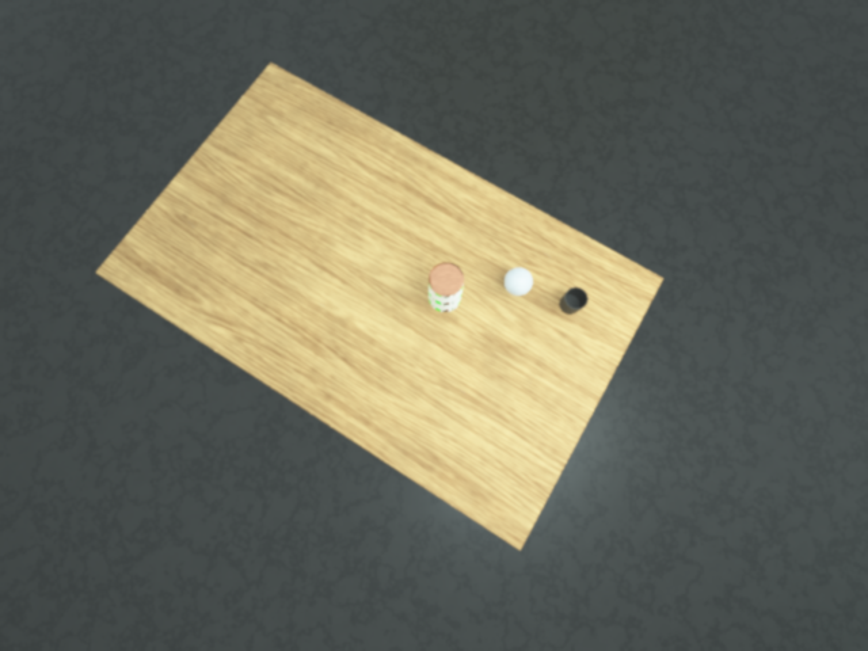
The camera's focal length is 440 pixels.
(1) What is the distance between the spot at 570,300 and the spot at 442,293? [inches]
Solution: 11.5
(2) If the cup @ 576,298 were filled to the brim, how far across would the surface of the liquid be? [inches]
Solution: 1.7
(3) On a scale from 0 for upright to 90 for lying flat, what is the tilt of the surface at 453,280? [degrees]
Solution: 89
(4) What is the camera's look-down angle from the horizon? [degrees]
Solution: 77
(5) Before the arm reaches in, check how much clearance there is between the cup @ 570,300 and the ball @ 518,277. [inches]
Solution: 2.6
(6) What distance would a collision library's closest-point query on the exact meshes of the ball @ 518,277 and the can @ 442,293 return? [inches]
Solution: 3.6
